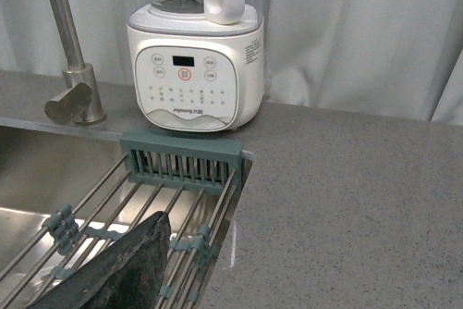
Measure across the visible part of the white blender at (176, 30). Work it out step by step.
Physical size ≈ 19.1 cm
Edge pixels: (127, 30), (262, 30)
Size in pixels = 262 - 127 = 135 px
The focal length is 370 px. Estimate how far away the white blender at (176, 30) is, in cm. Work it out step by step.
Depth = focal length · physical size / size in pixels = 370 · 19.1 / 135 = 52.3 cm
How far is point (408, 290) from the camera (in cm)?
37.8
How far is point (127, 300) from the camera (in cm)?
7.7
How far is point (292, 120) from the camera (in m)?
0.66
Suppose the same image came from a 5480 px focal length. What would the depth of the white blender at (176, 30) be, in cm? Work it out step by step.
Depth = focal length · physical size / size in pixels = 5480 · 19.1 / 135 = 775.3 cm
